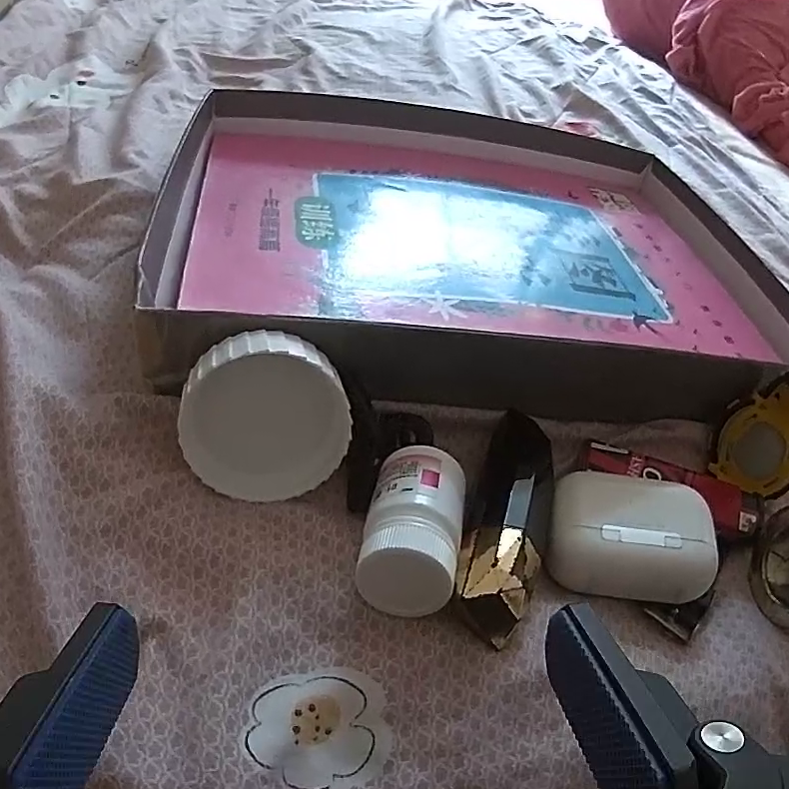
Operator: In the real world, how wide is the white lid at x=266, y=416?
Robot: Approx. 4.8 cm.
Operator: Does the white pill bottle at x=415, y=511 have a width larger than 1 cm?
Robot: Yes.
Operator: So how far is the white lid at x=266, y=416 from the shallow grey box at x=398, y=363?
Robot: Approx. 4.7 cm.
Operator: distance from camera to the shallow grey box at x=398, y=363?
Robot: Approx. 19.0 cm.
